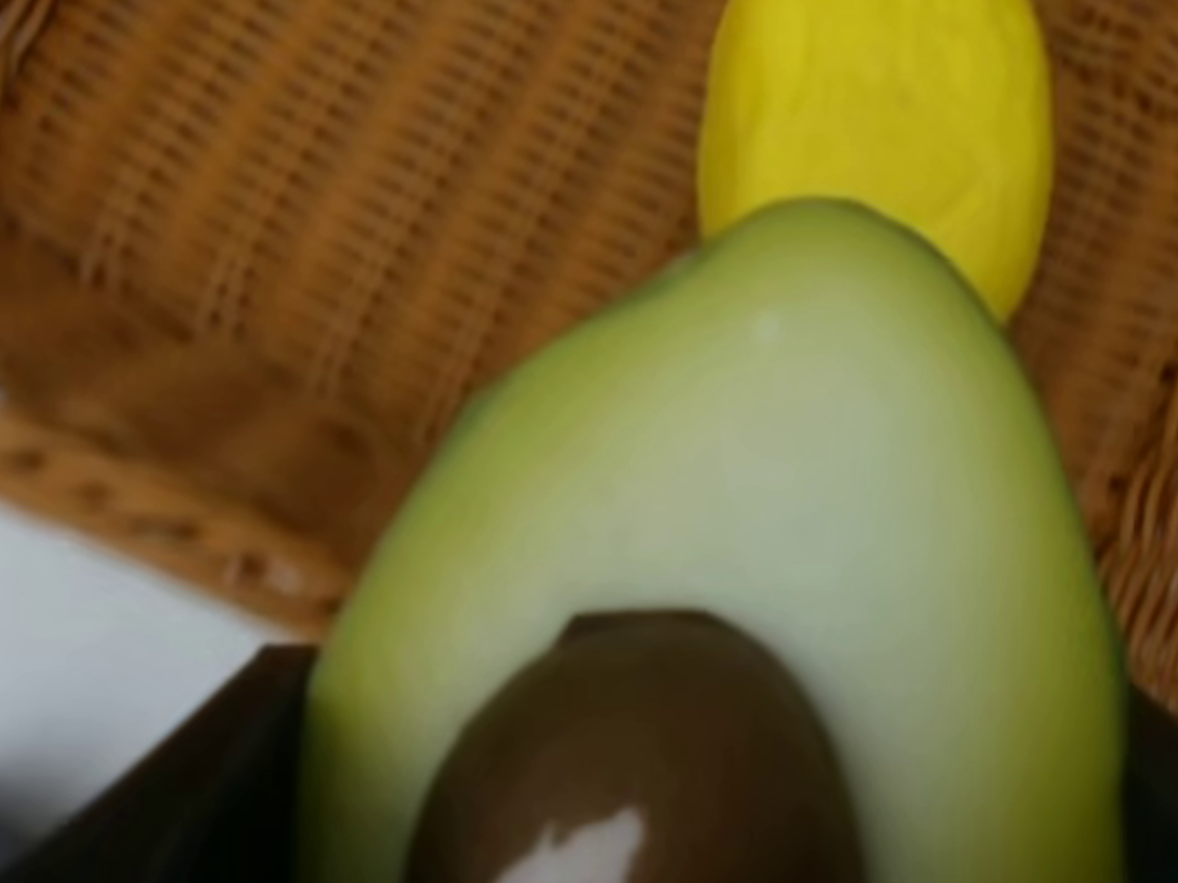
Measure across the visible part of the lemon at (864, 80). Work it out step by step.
Real size ≈ 5.7 cm
Opposite edges: (715, 38), (1052, 134)
Apparent size = √((1052 − 715)² + (134 − 38)²) = 350 px
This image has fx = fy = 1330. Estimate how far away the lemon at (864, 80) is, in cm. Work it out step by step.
Depth = focal length × real size ÷ apparent size = 1330 × 5.7 ÷ 350 = 21.7 cm
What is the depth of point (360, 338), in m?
0.257
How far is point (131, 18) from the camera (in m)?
0.265
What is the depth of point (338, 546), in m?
0.204
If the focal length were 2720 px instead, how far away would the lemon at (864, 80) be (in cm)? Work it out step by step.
Depth = focal length × real size ÷ apparent size = 2720 × 5.7 ÷ 350 = 44.3 cm
